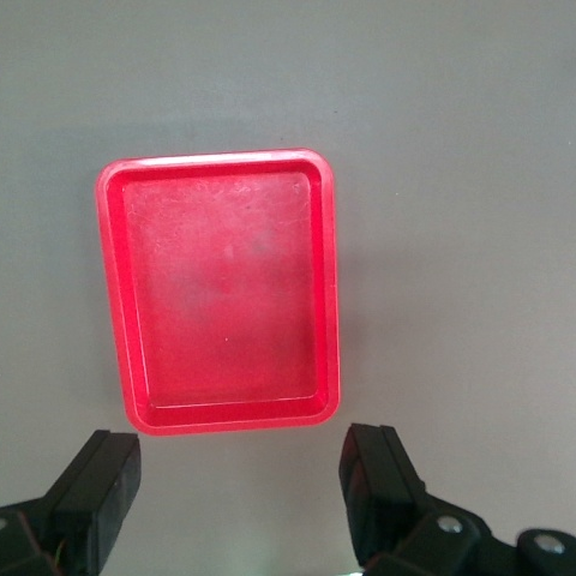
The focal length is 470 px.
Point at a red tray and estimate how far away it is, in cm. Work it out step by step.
Position in the image: (219, 240)
Edges: (212, 155), (229, 429)
Size in the image = sqrt((229 - 212)**2 + (429 - 155)**2) = 275 px
True size ~ 32.7 cm
Distance from the camera = focal length * true size / size in the image = 470 * 32.7 / 275 = 55.9 cm
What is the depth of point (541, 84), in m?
0.526
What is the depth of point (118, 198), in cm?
52.9
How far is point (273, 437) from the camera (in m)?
0.614
